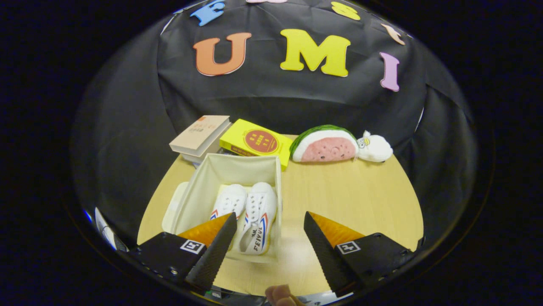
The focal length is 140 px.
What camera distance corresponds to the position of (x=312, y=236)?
109mm

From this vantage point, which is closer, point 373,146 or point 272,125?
point 373,146

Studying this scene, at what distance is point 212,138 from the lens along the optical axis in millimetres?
469

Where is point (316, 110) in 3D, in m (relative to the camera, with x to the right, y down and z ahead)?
(0.210, -0.266, 0.639)

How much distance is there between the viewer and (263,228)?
251 millimetres

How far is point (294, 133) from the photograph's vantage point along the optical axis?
73.3cm

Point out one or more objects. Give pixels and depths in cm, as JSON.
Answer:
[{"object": "watermelon-slice plush", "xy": [325, 146], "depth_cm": 45.4}, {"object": "beige book", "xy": [200, 134], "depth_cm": 45.6}, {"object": "yellow book", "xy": [254, 141], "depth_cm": 48.1}, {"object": "white storage box", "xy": [200, 187], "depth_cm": 28.0}, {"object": "small white plush", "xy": [375, 148], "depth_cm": 45.5}]

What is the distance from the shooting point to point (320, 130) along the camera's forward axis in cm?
46.1

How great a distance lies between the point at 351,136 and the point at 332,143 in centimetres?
9.9

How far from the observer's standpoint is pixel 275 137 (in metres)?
0.537

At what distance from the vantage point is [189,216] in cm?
22.2

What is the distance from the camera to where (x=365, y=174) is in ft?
1.519

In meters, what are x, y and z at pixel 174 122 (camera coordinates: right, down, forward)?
(-0.645, -0.248, 0.674)

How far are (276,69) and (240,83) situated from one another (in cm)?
18.8

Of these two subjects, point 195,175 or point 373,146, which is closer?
point 195,175

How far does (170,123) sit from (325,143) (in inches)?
35.34

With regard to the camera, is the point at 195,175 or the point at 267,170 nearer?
the point at 195,175

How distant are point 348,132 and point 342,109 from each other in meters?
0.249
